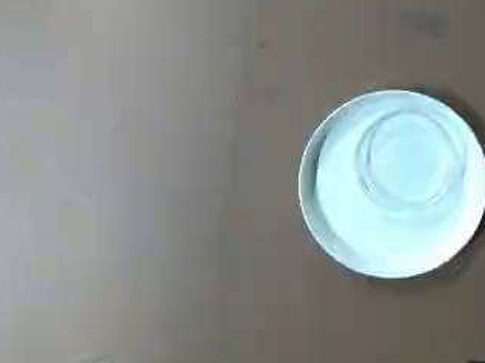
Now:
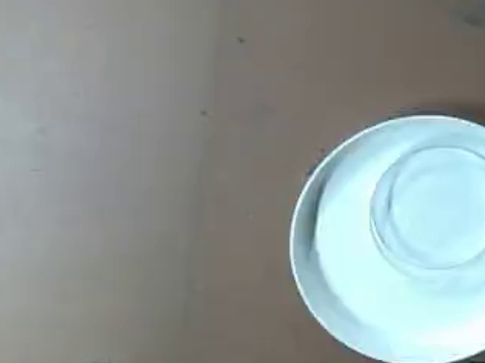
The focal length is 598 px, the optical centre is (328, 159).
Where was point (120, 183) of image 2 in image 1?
[178, 141]
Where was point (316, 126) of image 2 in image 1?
[317, 101]
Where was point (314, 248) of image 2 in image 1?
[316, 190]
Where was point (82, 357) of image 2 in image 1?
[140, 276]
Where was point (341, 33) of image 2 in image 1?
[335, 36]
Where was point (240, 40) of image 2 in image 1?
[266, 40]
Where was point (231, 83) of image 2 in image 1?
[259, 70]
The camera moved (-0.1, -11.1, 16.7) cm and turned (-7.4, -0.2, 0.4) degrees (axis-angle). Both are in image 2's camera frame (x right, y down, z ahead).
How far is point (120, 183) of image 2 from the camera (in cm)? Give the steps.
Match in image 1: (178, 141)
Lens distortion: small
Without the rotation = (178, 141) rotated by (7.4, 0.2, -0.4) degrees = (178, 64)
Shift in y = 64 - 183 = -119 px
Pixels from centre = 64 - 159 = -95 px
Depth = (focal length * move down - pixels from centre * move ahead) / shift = (598 * (-11.1) - (-95) * 16.7) / (-119) = (-6637.8 - (-1586.5)) / (-119) = -5051.3 / (-119) = 42.4 cm
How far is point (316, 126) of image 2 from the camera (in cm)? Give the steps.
Match in image 1: (317, 101)
Lens distortion: small
Without the rotation = (317, 101) rotated by (7.4, 0.2, -0.4) degrees = (318, 22)
Shift in y = 22 - 126 = -104 px
Pixels from centre = 22 - 159 = -137 px
Depth = (focal length * move down - pixels from centre * move ahead) / shift = (598 * (-11.1) - (-137) * 16.7) / (-104) = (-6637.8 - (-2287.9)) / (-104) = -4349.9 / (-104) = 41.8 cm
